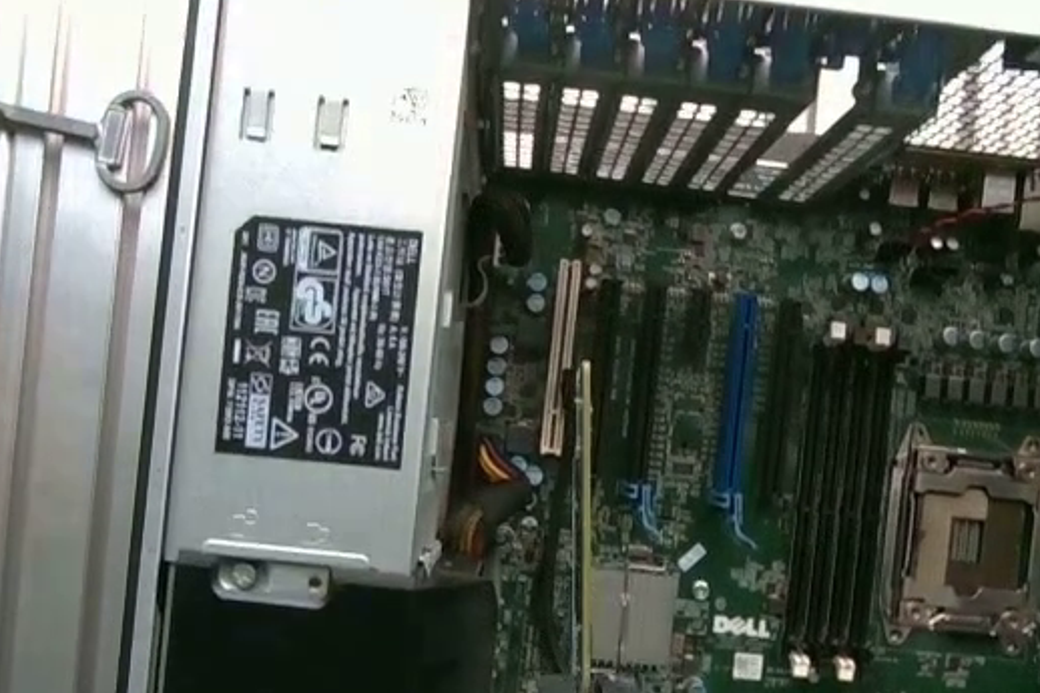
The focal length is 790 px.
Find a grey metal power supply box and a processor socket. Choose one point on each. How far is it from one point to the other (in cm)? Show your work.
Grey metal power supply box: pixel (316, 432), depth ~ 21.2 cm
Processor socket: pixel (966, 511), depth ~ 36.0 cm
Difference in the image plane ~ 26.0 cm
Depth difference = 36.0 - 21.2 = 14.8 cm
Distance = sqrt(difference in the image plane**2 + depth difference**2) = sqrt(26.0**2 + 14.8**2) = 29.9 cm
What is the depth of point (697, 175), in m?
0.334
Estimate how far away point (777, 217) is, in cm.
36.2
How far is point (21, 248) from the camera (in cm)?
36.6
